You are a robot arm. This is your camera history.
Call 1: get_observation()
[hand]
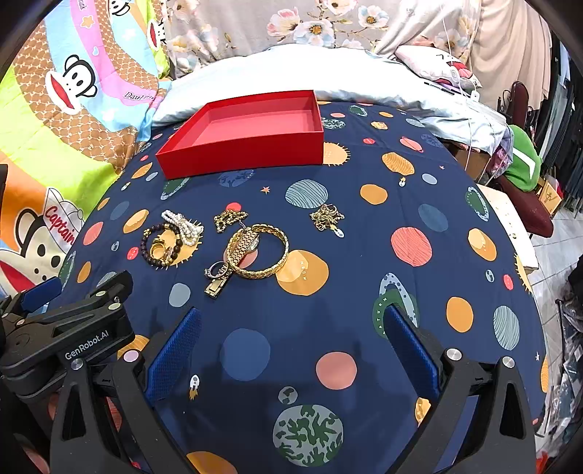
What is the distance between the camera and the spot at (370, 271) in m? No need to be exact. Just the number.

0.19

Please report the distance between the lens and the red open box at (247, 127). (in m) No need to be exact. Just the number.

0.39

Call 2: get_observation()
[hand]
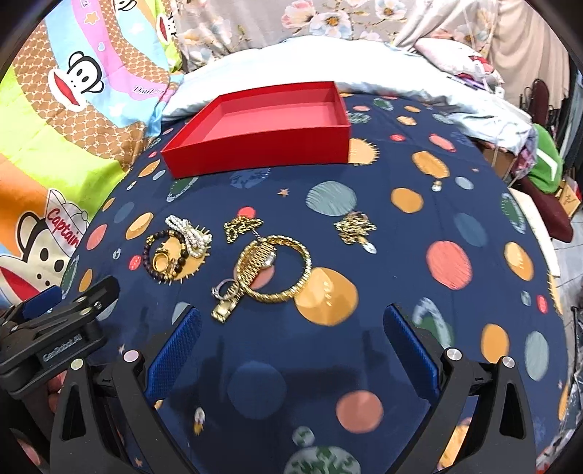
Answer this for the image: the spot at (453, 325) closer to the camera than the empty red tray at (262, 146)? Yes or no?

yes

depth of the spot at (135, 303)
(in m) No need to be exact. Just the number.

0.18

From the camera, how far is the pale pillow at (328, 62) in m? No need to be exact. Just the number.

0.55

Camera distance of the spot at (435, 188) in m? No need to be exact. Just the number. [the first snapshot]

0.26

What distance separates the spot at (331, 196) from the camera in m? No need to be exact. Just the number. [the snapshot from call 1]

0.25

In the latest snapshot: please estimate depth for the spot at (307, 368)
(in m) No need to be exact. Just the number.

0.14

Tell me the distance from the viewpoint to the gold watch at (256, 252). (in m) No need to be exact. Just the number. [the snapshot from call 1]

0.22

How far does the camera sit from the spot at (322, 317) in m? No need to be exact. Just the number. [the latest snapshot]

0.16

